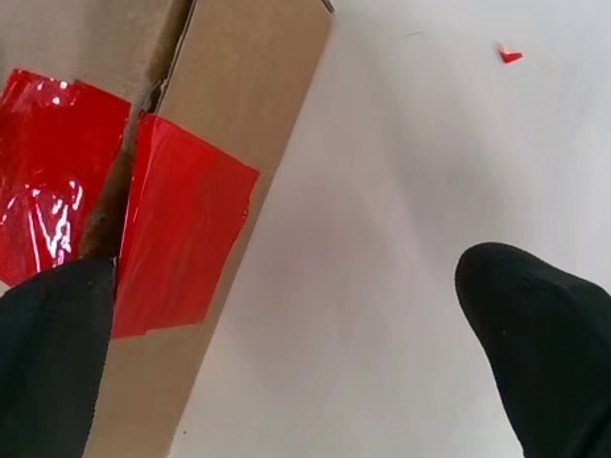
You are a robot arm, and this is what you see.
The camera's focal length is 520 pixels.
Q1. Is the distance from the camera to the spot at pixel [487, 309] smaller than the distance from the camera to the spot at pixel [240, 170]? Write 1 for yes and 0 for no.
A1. 1

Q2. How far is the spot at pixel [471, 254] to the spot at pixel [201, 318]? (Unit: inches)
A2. 2.9 inches

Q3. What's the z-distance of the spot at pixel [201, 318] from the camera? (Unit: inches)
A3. 5.5 inches

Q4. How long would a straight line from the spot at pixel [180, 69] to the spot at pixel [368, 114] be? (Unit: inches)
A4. 2.3 inches

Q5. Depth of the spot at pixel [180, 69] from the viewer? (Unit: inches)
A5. 3.9 inches

